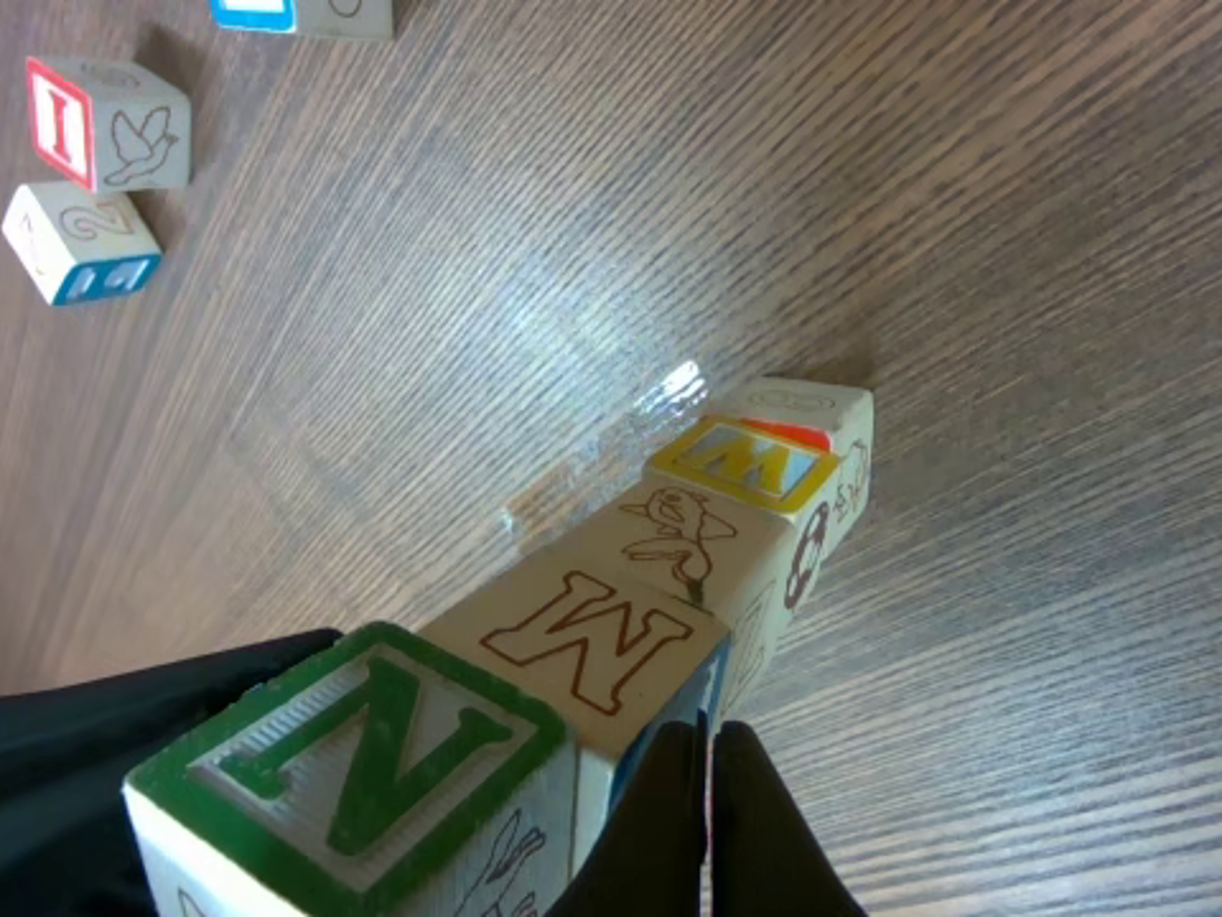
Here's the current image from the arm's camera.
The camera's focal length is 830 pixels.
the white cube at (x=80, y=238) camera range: 10.7 in.
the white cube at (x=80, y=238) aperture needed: 1.6 in.
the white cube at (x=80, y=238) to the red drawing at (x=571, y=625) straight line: 10.7 in.
